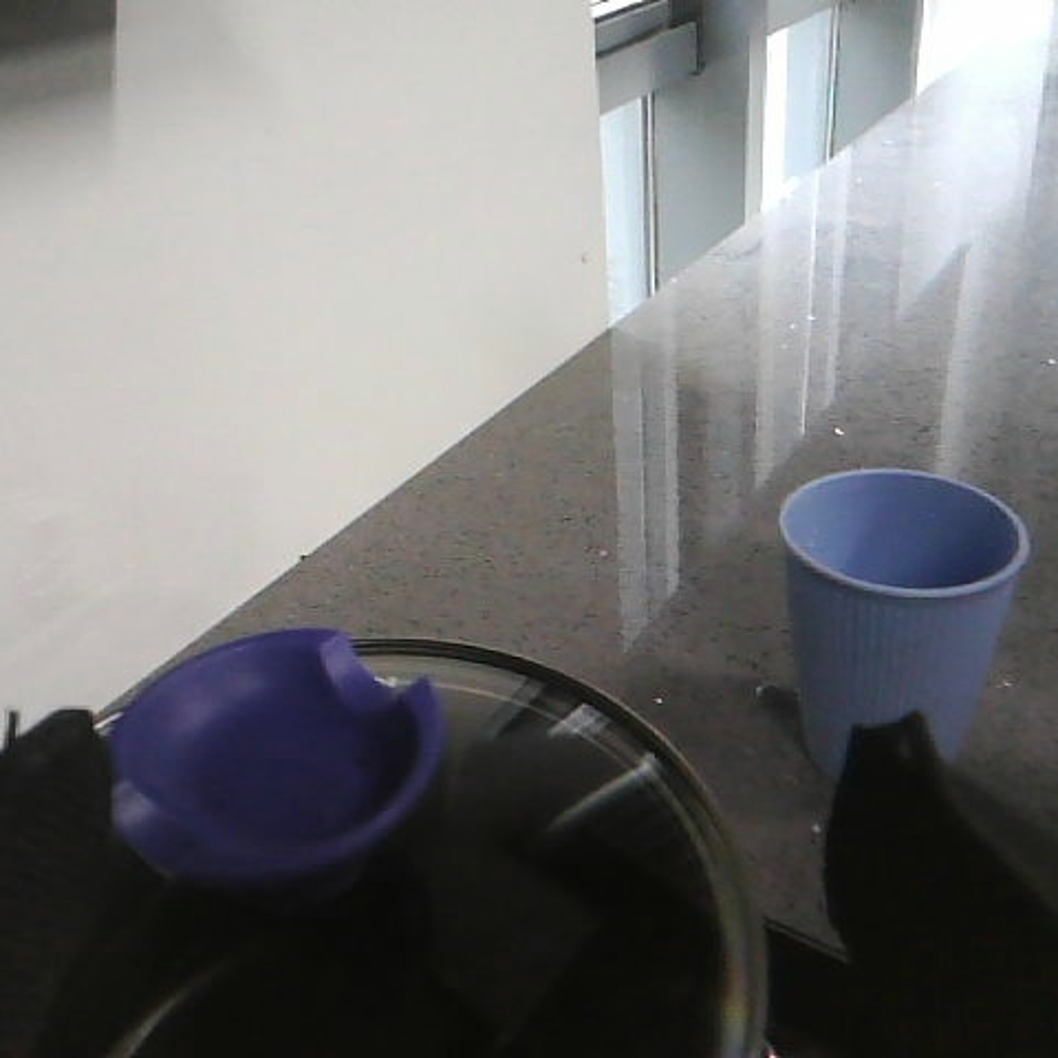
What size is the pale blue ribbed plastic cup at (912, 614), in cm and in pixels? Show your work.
Physical size ≈ 9.4 cm
Endpoints: (896, 470), (925, 717)
Size in pixels = √((925 - 896)² + (717 - 470)²) = 249 px
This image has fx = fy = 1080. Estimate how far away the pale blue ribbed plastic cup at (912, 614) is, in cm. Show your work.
Distance from the camera = focal length × physical size / size in pixels = 1080 × 9.4 / 249 = 40.8 cm
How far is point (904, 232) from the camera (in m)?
0.952
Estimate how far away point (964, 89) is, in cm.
140.8
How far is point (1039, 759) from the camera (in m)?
0.425
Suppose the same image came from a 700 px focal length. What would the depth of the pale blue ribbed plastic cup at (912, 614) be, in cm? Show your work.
Distance from the camera = focal length × physical size / size in pixels = 700 × 9.4 / 249 = 26.4 cm
